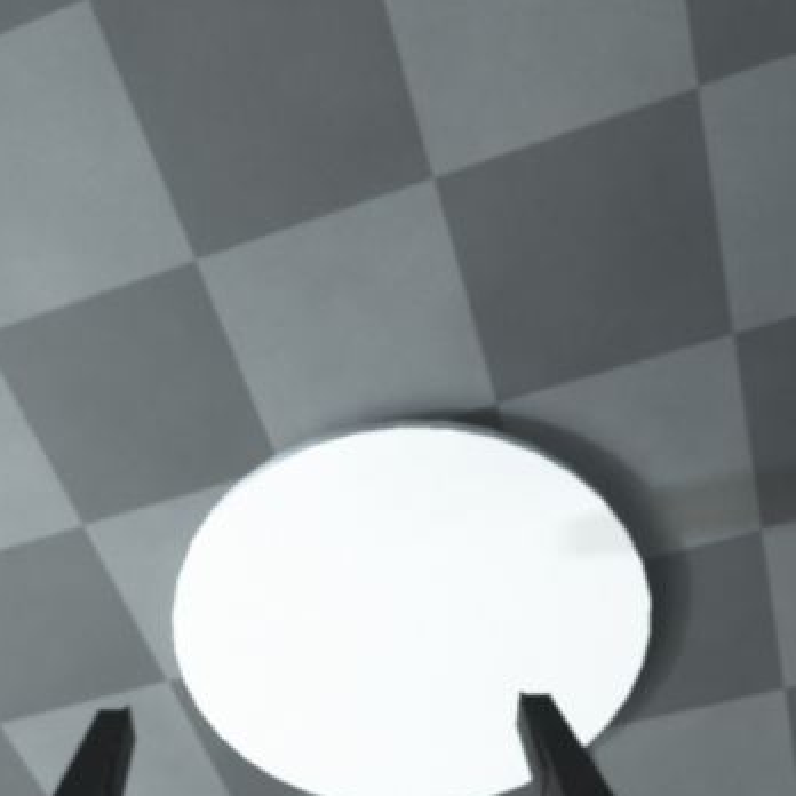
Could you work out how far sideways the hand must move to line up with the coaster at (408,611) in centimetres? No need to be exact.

Roughly 2 centimetres to the right.

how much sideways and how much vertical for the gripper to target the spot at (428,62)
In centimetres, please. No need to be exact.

Move 2 centimetres to the right and 10 centimetres up to align with the spot at (428,62).

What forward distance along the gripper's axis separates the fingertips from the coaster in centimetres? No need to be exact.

About 3 centimetres, forward only.

